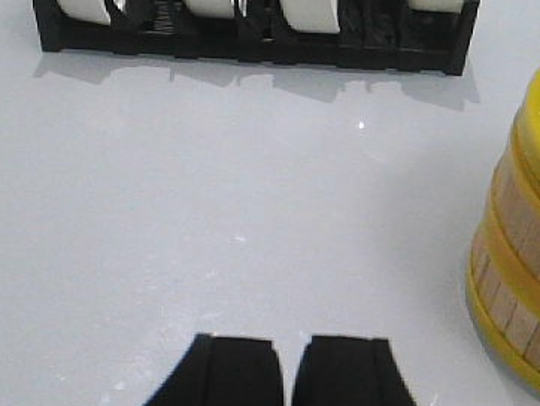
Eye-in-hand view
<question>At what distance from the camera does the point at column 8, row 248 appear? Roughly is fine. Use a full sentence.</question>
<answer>The distance between the lens and the point at column 8, row 248 is 520 mm.</answer>
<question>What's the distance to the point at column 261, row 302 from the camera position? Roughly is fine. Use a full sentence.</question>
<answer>The photo places the point at column 261, row 302 at a depth of 492 mm.</answer>
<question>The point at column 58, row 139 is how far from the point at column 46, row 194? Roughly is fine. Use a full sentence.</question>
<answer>The point at column 58, row 139 lies at a distance from the point at column 46, row 194 of about 68 mm.</answer>
